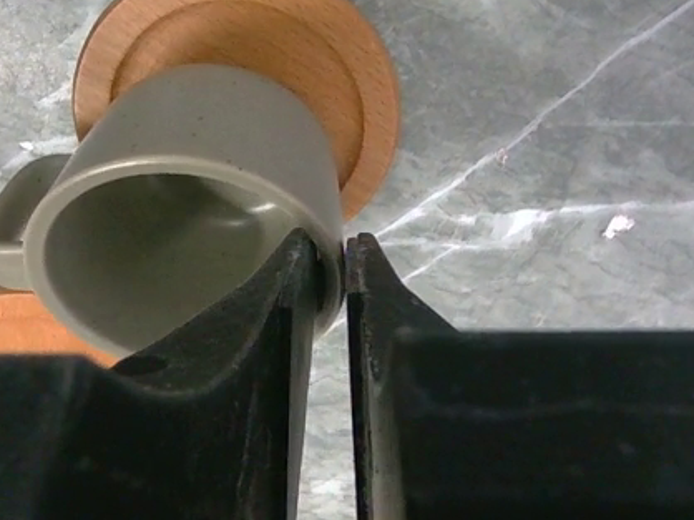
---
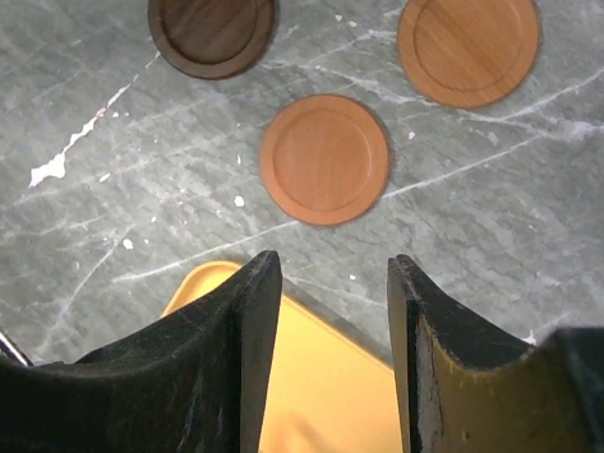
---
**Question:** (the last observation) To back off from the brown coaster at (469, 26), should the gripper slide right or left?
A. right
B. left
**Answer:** B. left

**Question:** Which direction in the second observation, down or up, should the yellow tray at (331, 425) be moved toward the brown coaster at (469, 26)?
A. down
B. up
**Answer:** B. up

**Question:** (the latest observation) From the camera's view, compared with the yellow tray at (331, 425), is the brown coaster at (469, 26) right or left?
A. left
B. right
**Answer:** B. right

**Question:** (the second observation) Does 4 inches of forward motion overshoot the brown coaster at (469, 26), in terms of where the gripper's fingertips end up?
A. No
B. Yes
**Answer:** A. No

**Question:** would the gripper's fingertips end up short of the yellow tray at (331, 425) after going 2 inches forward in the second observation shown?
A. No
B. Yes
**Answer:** A. No

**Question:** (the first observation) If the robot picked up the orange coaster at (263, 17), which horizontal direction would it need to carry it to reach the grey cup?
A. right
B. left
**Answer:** B. left

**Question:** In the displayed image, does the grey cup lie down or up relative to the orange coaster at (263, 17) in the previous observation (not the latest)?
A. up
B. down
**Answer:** B. down

